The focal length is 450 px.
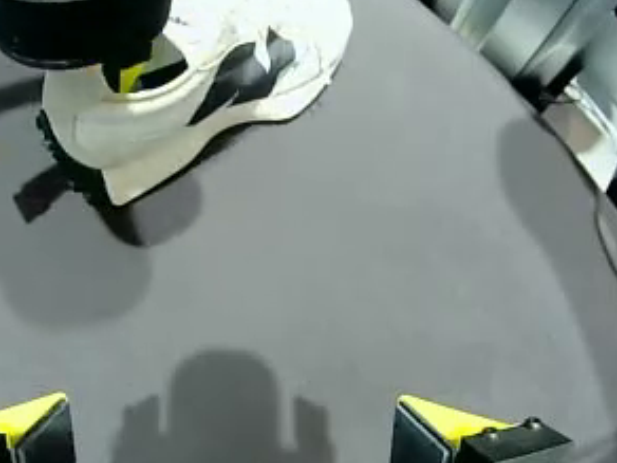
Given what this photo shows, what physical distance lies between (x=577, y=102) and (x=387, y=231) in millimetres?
859

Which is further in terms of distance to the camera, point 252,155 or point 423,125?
point 423,125

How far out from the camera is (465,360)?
315 mm

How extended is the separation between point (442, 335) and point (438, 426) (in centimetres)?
23.9

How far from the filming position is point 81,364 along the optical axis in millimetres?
248

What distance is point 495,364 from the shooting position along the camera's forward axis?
0.320 meters

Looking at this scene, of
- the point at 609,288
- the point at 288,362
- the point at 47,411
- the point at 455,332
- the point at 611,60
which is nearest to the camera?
the point at 47,411

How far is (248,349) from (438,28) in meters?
0.425

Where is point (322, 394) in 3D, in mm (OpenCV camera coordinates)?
(11, 106, 280)

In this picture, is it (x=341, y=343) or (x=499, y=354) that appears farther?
(x=499, y=354)

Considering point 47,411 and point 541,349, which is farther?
point 541,349

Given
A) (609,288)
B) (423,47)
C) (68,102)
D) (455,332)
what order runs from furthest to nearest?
(423,47), (609,288), (455,332), (68,102)

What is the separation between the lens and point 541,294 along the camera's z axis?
35.9 centimetres

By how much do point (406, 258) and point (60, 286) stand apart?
25.2 cm

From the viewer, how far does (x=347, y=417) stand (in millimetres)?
277

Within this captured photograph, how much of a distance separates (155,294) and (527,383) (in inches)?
11.66

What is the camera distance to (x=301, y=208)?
334 millimetres

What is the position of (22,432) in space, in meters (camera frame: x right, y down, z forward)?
(-0.060, 0.043, 0.074)

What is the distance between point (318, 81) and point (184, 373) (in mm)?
257

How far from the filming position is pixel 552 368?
33.2cm

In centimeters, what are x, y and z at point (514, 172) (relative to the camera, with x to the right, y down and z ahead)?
(20.6, -5.9, 41.0)

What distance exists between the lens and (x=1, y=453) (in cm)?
6.2

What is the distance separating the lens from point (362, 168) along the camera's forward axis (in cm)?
36.3
